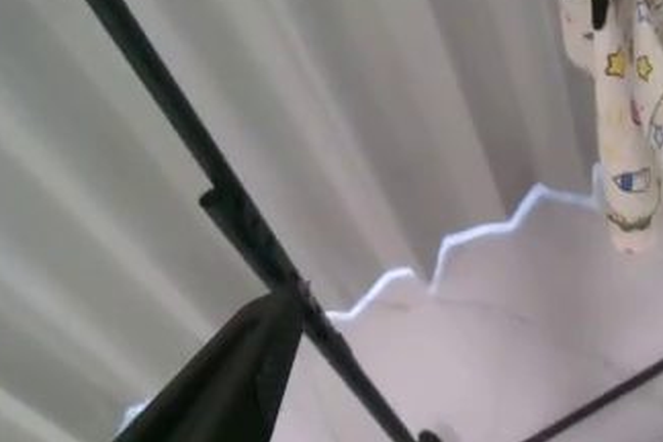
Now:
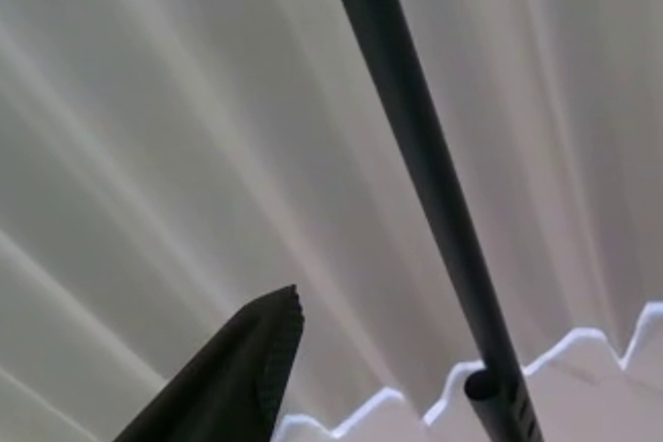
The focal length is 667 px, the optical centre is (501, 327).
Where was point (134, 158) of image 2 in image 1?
out of view
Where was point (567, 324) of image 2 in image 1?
[379, 268]
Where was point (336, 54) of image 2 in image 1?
[97, 35]
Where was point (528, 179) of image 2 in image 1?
[304, 132]
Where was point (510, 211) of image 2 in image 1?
[296, 165]
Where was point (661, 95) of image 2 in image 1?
[399, 42]
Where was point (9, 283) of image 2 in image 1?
out of view
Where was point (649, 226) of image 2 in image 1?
[424, 162]
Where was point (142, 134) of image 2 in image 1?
out of view
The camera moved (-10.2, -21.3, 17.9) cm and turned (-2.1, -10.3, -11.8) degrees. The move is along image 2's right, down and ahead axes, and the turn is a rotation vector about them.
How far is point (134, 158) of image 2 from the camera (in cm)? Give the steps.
In image 1: out of view, so can't triangulate
Depth by eye ≈ 90.8 cm
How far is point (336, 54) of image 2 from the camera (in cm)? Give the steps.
In image 1: (97, 35)
Lens distortion: too large to triangulate
Depth by eye ≈ 87.6 cm
